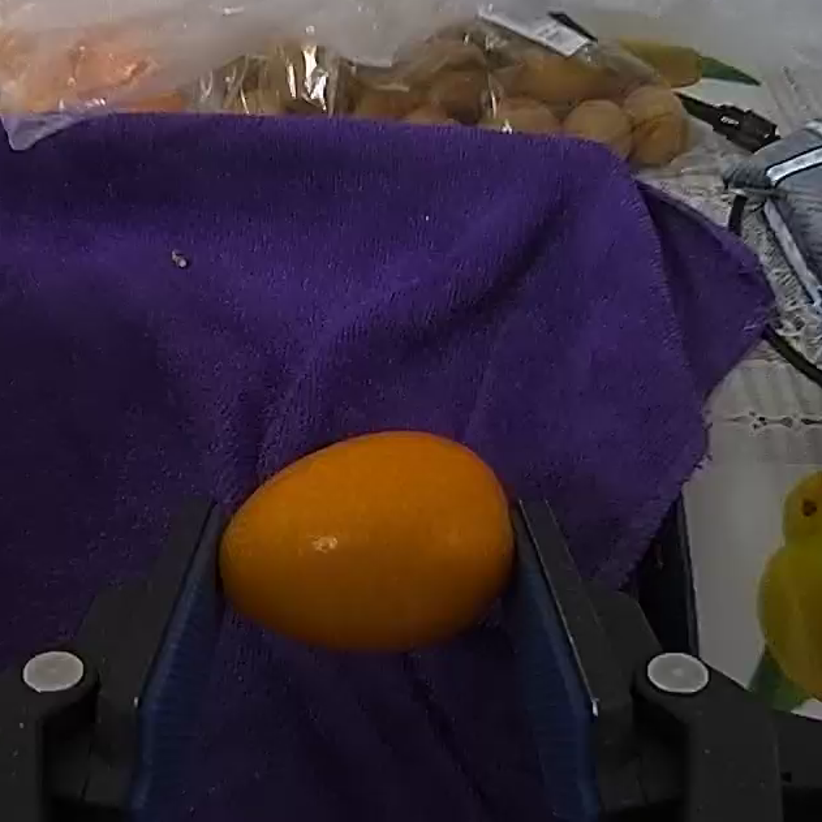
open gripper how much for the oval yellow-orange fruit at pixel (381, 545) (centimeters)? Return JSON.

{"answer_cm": 4.0}

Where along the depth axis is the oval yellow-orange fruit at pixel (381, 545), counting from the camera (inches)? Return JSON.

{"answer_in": 3.9}

